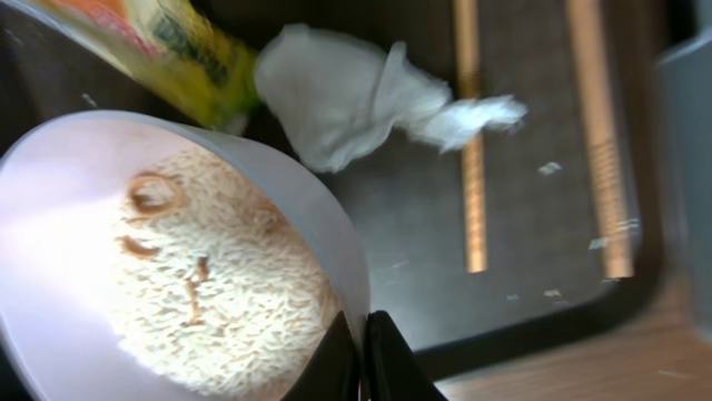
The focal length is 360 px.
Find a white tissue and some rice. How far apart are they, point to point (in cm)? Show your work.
White tissue: pixel (342, 93), depth ≈ 15.4 cm
Rice: pixel (224, 311), depth ≈ 13.4 cm
Difference across the image ≈ 9.7 cm
Depth difference = 15.4 - 13.4 = 2.0 cm
Distance = √(difference across the image² + depth difference²) = √(9.7² + 2.0²) = 9.9 cm
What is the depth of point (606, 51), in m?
0.172
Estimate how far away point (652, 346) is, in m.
0.205
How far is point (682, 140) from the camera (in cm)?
17.4
